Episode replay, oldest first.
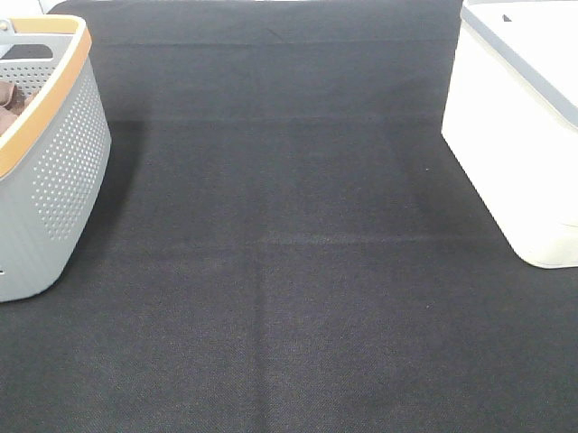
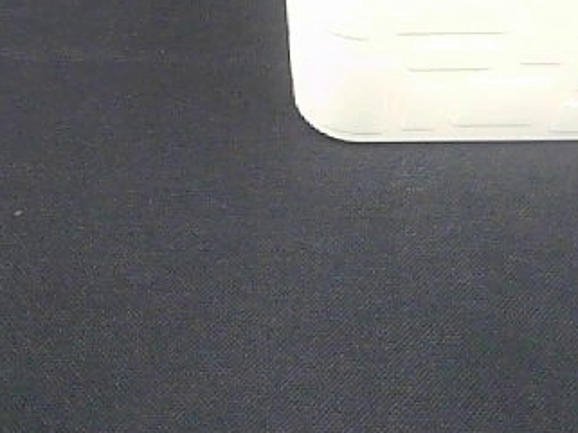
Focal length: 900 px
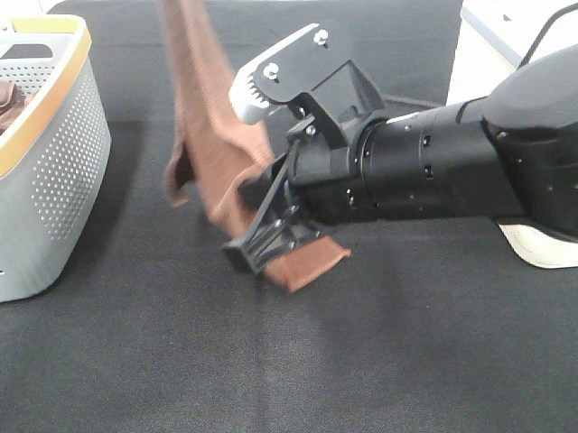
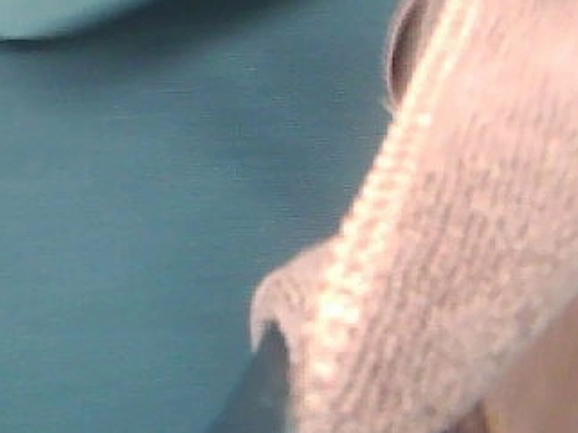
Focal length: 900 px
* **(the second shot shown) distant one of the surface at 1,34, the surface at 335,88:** the surface at 1,34
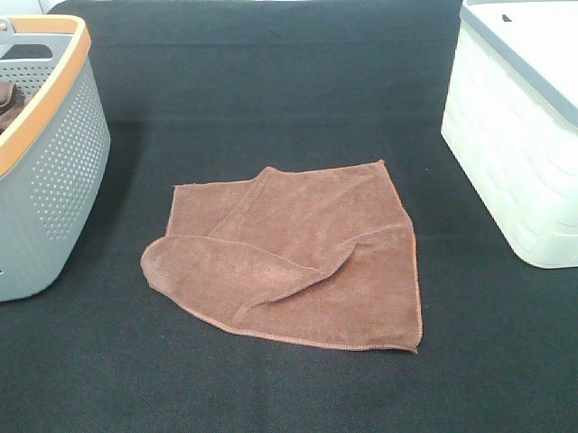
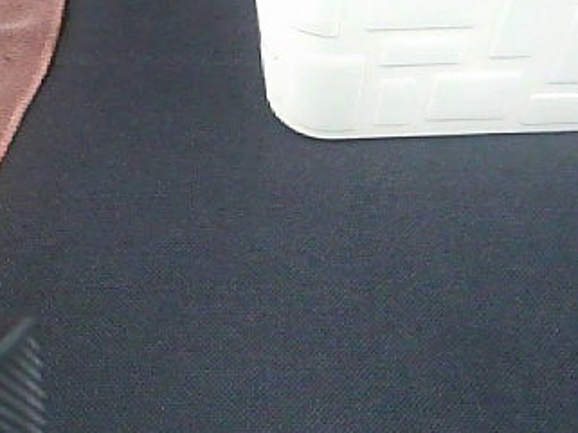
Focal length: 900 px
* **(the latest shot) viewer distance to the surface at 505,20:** 38 centimeters
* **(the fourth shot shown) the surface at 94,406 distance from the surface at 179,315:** 4 centimeters
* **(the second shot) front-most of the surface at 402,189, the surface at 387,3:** the surface at 387,3
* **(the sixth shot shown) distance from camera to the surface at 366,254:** 41 centimeters
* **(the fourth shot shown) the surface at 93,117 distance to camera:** 34 centimeters
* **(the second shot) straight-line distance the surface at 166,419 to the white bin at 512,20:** 22 centimeters
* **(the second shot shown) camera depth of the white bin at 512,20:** 37 centimeters
